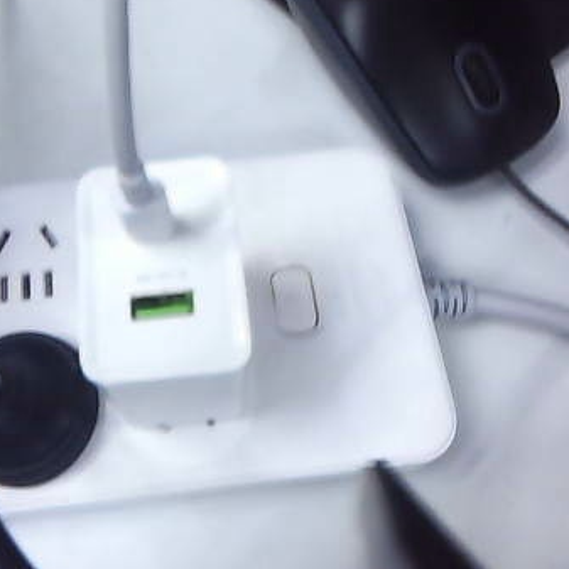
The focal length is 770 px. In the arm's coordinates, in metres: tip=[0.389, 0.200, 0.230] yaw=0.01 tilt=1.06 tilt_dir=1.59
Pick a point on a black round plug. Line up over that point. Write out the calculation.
Black round plug: pixel (17, 422)
Where the gripper would land: (165, 545)
Error right in the picture ~ -0.035 m
Error up in the picture ~ 0.023 m
Picture right, in the arm's axes = (cos(yaw), sin(yaw)) = (cos(0.01), sin(0.01)) = (1.000, 0.010)
Picture up, in the arm's axes = (-sin(yaw), cos(yaw)) = (-0.010, 1.000)
Move = error right * picture right + error up * picture up = -0.035 * (1.000, 0.010) + 0.023 * (-0.010, 1.000) = (-0.035, 0.023) m
Goal = tip + move = (0.389, 0.200) + (-0.035, 0.023) = (0.354, 0.223) m
Distance to move = sqrt((-0.035)**2 + 0.023**2) = 0.042 m
Lined up before moving (within 0.02 m)? 0.042 >= 0.02, so no
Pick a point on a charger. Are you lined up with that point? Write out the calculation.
Charger: pixel (161, 313)
Where the gripper would land: (165, 545)
Error right in the picture ~ 0.003 m
Error up in the picture ~ 0.034 m
Picture right, in the arm's axes = (cos(yaw), sin(yaw)) = (cos(0.01), sin(0.01)) = (1.000, 0.010)
Picture up, in the arm's axes = (-sin(yaw), cos(yaw)) = (-0.010, 1.000)
Move = error right * picture right + error up * picture up = 0.003 * (1.000, 0.010) + 0.034 * (-0.010, 1.000) = (0.003, 0.034) m
Goal = tip + move = (0.389, 0.200) + (0.003, 0.034) = (0.392, 0.234) m
Distance to move = sqrt(0.003**2 + 0.034**2) = 0.034 m
Lined up (within 0.02 m)? 0.034 >= 0.02, so no
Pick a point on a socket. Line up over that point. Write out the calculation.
Socket: pixel (346, 262)
Where the gripper would land: (165, 545)
Error right in the picture ~ 0.052 m
Error up in the picture ~ 0.071 m
Picture right, in the arm's axes = (cos(yaw), sin(yaw)) = (cos(0.01), sin(0.01)) = (1.000, 0.010)
Picture up, in the arm's axes = (-sin(yaw), cos(yaw)) = (-0.010, 1.000)
Move = error right * picture right + error up * picture up = 0.052 * (1.000, 0.010) + 0.071 * (-0.010, 1.000) = (0.051, 0.072) m
Goal = tip + move = (0.389, 0.200) + (0.051, 0.072) = (0.440, 0.272) m
Distance to move = sqrt(0.051**2 + 0.072**2) = 0.088 m
Lined up before moving (within 0.02 m)? 0.088 >= 0.02, so no
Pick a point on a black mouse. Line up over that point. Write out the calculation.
Black mouse: pixel (424, 51)
Where the gripper would land: (165, 545)
Error right in the picture ~ 0.078 m
Error up in the picture ~ 0.136 m
Picture right, in the arm's axes = (cos(yaw), sin(yaw)) = (cos(0.01), sin(0.01)) = (1.000, 0.010)
Picture up, in the arm's axes = (-sin(yaw), cos(yaw)) = (-0.010, 1.000)
Move = error right * picture right + error up * picture up = 0.078 * (1.000, 0.010) + 0.136 * (-0.010, 1.000) = (0.077, 0.137) m
Goal = tip + move = (0.389, 0.200) + (0.077, 0.137) = (0.466, 0.337) m
Distance to move = sqrt(0.077**2 + 0.137**2) = 0.157 m
Lined up before moving (within 0.02 m)? 0.157 >= 0.02, so no
